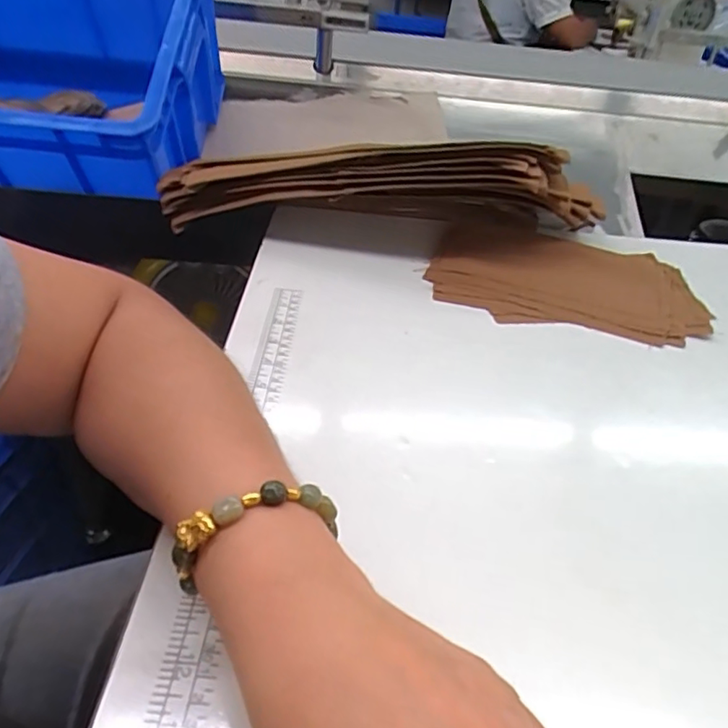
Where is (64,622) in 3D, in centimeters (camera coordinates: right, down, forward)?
(-19.7, 17.0, 37.1)

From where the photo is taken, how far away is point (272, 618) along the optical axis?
0.617 feet

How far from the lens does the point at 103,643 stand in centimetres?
35.9

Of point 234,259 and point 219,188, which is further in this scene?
point 234,259

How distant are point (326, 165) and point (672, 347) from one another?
1.110ft

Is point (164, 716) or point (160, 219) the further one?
point (160, 219)

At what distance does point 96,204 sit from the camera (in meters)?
0.614

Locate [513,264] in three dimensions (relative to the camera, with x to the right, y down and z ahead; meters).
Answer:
(0.138, -0.092, 0.523)

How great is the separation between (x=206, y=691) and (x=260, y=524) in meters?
0.076

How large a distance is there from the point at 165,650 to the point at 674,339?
43.1 centimetres

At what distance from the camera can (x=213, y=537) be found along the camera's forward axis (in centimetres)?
21.3

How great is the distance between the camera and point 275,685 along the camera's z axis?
17.9 centimetres

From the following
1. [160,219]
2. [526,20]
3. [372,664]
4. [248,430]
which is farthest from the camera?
[526,20]

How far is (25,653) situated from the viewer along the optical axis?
359 mm

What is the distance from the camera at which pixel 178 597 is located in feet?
0.850

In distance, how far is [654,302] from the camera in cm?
48.8

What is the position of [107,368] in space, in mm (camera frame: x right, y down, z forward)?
(-127, 2, 279)

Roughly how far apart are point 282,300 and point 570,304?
24.3 cm

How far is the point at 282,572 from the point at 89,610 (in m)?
0.248

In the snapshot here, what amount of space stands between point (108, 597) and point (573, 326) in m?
0.404

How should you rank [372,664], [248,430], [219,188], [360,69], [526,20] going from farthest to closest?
[526,20]
[360,69]
[219,188]
[248,430]
[372,664]

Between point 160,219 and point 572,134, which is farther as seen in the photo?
point 572,134

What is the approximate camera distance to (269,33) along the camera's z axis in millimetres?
846
